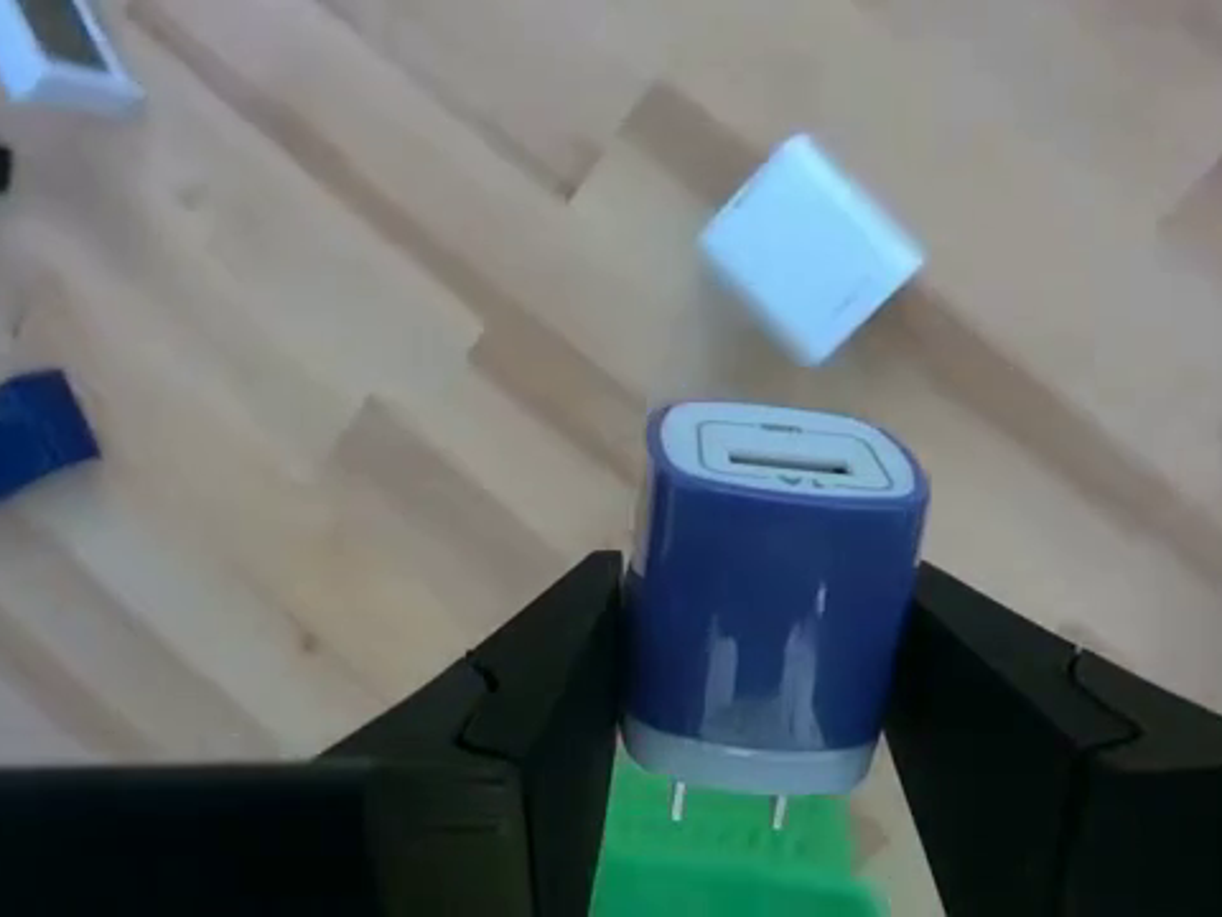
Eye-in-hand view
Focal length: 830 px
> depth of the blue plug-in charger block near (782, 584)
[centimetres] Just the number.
8.1
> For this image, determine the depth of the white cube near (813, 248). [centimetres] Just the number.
20.0
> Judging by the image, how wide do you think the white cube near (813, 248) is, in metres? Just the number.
0.044
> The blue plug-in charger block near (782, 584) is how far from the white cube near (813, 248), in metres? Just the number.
0.137
